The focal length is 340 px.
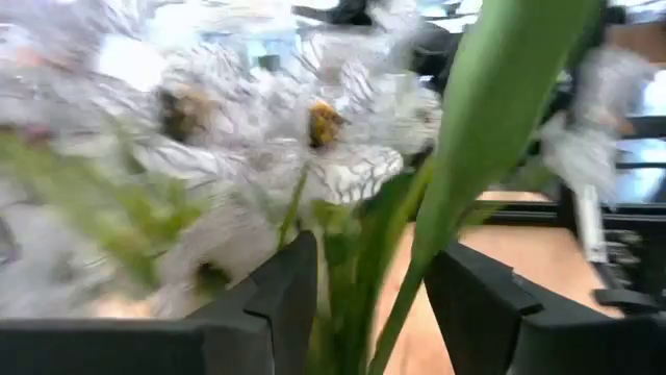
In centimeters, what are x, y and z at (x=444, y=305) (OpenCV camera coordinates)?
(2.8, 3.0, 8.7)

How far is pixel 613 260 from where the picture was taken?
537 millimetres

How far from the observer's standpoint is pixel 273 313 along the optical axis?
60 mm

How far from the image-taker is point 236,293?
66 mm

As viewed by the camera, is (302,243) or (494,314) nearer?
(494,314)

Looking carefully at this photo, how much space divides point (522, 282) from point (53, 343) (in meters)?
0.077

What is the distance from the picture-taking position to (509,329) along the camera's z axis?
0.199 feet

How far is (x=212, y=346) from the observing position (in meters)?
0.038

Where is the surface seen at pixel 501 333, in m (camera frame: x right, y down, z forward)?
(0.031, 0.027, 0.063)

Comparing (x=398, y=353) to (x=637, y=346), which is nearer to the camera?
(x=637, y=346)

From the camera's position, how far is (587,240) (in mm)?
532

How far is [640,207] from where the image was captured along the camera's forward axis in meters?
0.544

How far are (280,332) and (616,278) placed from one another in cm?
58.4

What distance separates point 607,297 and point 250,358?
0.541 meters

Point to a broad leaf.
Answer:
[474,135]

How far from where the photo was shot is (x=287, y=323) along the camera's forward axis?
0.071 meters

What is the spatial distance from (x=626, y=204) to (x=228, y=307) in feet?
2.326

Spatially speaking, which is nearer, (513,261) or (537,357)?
(537,357)
